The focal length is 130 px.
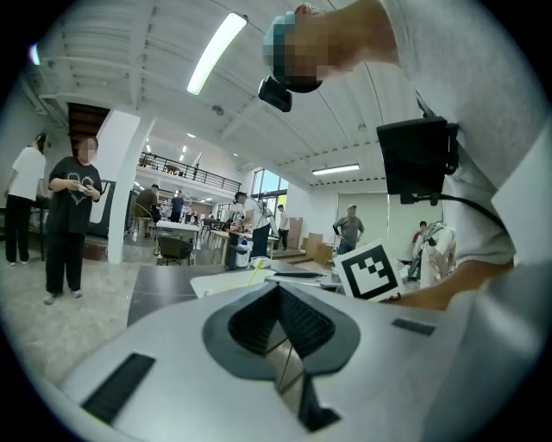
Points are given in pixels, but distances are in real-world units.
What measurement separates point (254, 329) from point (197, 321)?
1.51 inches

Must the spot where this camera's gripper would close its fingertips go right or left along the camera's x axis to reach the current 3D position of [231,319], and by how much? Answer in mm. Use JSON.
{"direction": "left", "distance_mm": 33}

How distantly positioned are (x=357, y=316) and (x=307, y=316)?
30 millimetres

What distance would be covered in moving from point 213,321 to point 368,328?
0.270 ft

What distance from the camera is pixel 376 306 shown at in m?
0.059

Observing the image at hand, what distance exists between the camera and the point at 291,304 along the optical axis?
0.276 ft

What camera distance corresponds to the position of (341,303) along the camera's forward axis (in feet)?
0.224

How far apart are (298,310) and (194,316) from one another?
65mm

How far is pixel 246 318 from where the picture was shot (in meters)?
0.069

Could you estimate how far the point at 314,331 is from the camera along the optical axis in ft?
0.208

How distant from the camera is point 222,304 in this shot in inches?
2.74

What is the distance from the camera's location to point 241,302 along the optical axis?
0.073 meters

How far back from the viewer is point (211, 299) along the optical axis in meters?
0.073

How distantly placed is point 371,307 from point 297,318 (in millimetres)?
49

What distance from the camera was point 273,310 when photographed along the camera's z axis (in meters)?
0.094

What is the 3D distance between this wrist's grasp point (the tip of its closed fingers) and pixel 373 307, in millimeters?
72

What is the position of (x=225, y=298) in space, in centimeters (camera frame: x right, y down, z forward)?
(-3.4, 5.3, 7.7)

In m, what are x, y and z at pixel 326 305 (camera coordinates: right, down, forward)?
(0.031, 0.052, 0.068)

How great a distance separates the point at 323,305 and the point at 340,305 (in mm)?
10

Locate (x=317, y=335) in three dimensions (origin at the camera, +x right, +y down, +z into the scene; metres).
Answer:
(0.025, 0.069, 0.061)
